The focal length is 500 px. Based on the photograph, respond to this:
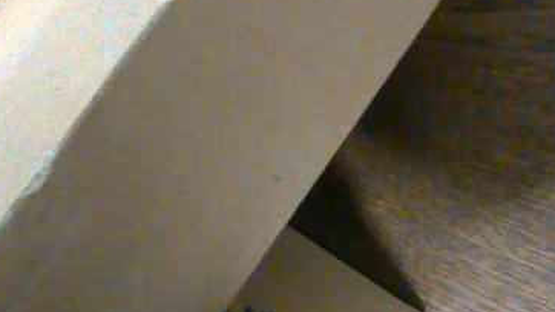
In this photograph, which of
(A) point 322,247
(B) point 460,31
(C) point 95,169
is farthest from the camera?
(A) point 322,247

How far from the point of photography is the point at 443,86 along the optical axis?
0.388ft

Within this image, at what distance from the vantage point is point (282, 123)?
0.076 m

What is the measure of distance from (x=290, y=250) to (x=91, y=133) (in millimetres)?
105

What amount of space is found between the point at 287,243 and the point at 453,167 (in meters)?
0.061

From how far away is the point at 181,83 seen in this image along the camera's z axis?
67mm

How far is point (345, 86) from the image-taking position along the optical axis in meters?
0.080

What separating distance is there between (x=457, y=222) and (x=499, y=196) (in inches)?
0.51

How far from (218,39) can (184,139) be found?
0.015 m

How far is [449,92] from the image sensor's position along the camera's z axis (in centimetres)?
11.7

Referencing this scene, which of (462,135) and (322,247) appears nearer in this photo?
(462,135)

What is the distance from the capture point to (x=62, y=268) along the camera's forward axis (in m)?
0.064

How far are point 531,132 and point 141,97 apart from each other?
0.081 metres

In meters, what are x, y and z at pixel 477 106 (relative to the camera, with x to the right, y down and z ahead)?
(0.044, -0.011, 0.113)

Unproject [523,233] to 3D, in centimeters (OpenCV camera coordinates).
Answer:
(5.3, 1.7, 11.0)

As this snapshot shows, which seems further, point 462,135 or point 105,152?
point 462,135

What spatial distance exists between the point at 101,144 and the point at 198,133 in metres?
0.013

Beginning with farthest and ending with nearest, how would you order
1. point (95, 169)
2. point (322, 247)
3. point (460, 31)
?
point (322, 247) → point (460, 31) → point (95, 169)

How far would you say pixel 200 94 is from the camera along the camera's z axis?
69 mm

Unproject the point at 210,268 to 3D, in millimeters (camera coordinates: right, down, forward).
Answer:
(-10, 17, 75)

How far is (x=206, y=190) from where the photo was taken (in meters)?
0.072

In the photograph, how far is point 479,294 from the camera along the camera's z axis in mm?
121
